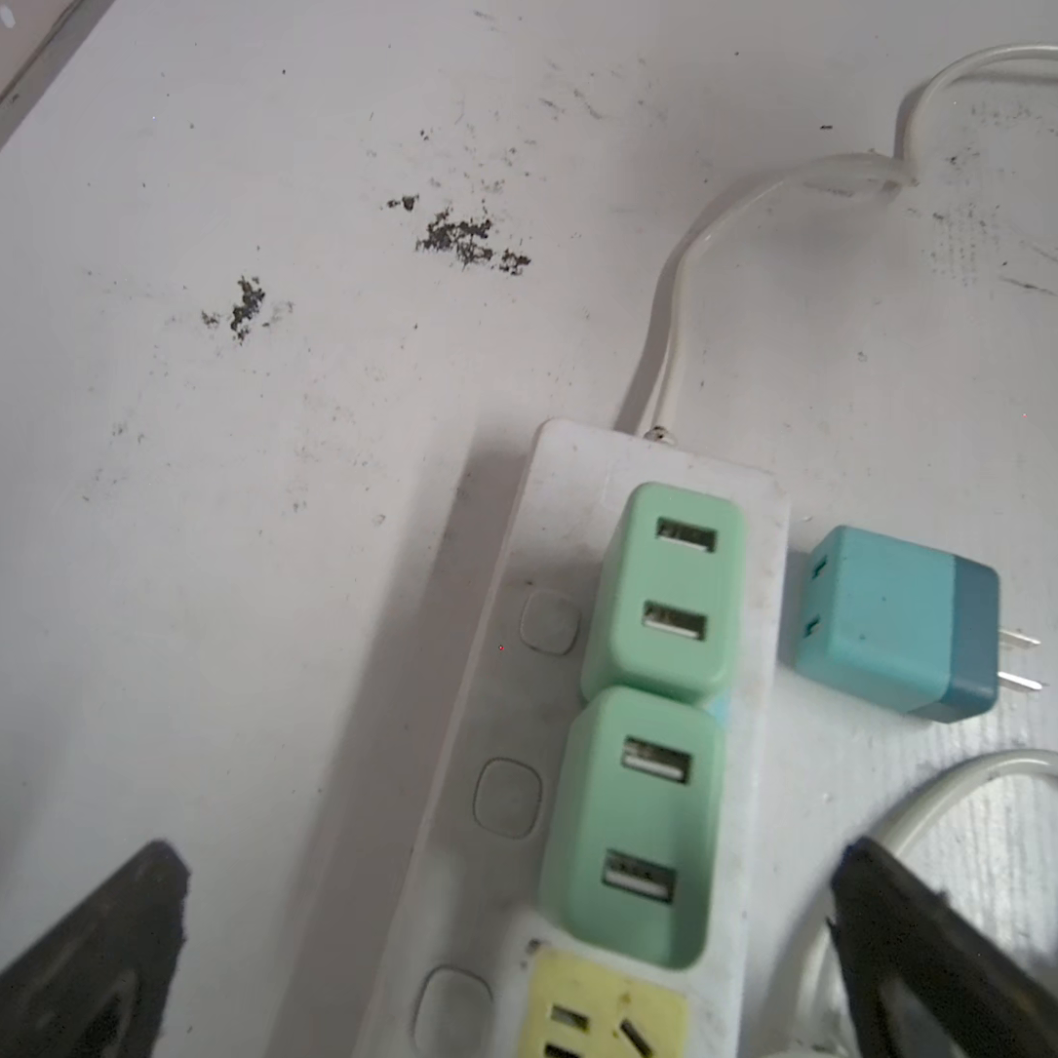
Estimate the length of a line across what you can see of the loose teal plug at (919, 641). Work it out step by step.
Physical span: about 4.4 cm
Edges: (900, 711), (944, 551)
Span in pixels = sqrt((944 - 900)^2 + (711 - 551)^2) = 166 px
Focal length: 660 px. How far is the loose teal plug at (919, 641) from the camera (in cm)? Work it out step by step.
Depth = focal length * physical span / span in pixels = 660 * 4.4 / 166 = 17.5 cm
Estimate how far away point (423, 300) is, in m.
0.260
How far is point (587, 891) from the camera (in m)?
0.110
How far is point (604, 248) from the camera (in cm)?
27.3
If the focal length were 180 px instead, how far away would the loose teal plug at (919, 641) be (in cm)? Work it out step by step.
Depth = focal length * physical span / span in pixels = 180 * 4.4 / 166 = 4.8 cm
